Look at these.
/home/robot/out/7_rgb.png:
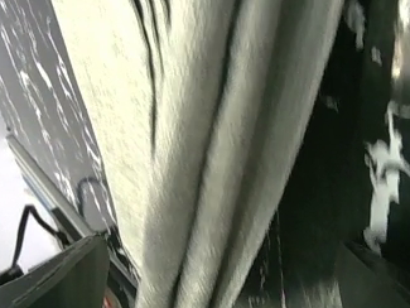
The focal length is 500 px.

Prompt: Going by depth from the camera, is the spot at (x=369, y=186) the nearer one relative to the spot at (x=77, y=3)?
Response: Yes

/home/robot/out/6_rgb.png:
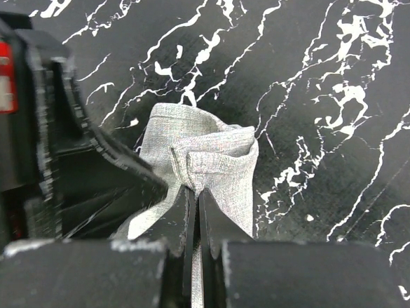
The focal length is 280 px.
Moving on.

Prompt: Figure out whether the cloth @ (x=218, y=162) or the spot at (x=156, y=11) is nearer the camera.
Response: The cloth @ (x=218, y=162), I think.

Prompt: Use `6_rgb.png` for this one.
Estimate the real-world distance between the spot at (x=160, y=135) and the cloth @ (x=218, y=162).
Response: Roughly 2.7 inches.

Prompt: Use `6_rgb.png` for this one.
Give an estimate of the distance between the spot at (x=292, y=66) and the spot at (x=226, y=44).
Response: The distance is about 2.2 inches.

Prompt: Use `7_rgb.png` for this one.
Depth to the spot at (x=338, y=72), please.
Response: Its depth is about 4.8 inches.

